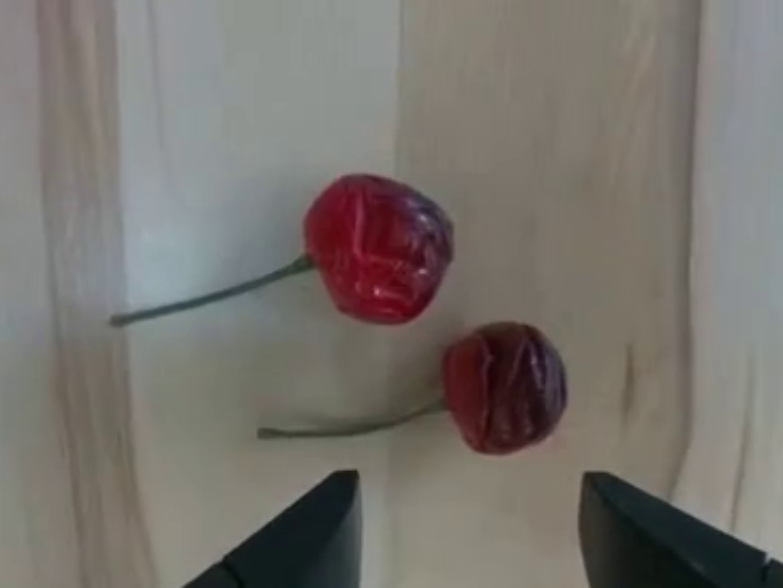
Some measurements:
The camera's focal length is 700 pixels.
[request] For someone opposite the camera, to bring the thin stem @ (123, 319) closer to the wrinkled red cherry @ (375, 227), should I say move it to your right or left?
[reply] left
[request] Would choosing the wrinkled red cherry @ (375, 227) be an error if the request was for whichever of the wrinkled red cherry @ (375, 227) and the thin stem @ (123, 319) is further right in the image?
[reply] no
[request] Suppose the wrist-camera picture is spun 180 degrees. Of the thin stem @ (123, 319) or the wrinkled red cherry @ (375, 227), which ends up closer to the image's top?
[reply] the thin stem
[request] Treating the image as a 2D array with row 0 at the bottom, is the wrinkled red cherry @ (375, 227) in a lower-numbered row than the thin stem @ (123, 319)?
[reply] no
